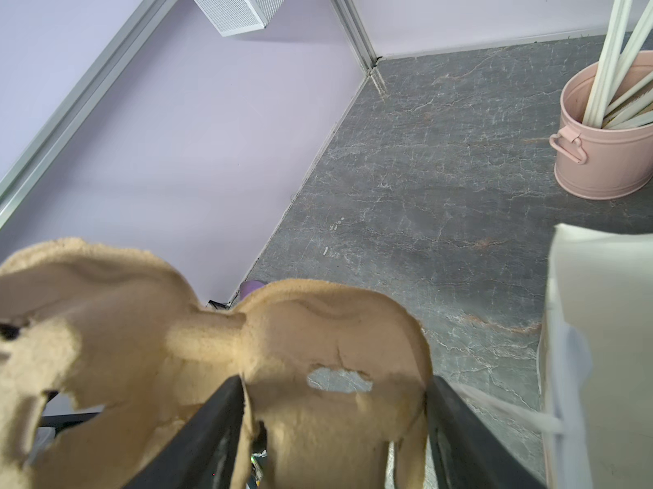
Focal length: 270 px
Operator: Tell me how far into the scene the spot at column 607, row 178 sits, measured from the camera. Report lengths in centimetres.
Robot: 29.3
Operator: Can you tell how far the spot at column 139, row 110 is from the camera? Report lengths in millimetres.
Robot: 470
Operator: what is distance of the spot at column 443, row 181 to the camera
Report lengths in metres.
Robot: 0.453
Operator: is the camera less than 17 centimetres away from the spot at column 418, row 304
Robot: no
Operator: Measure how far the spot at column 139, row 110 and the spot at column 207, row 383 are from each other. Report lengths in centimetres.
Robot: 52.5
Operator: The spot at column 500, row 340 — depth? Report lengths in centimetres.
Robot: 32.8
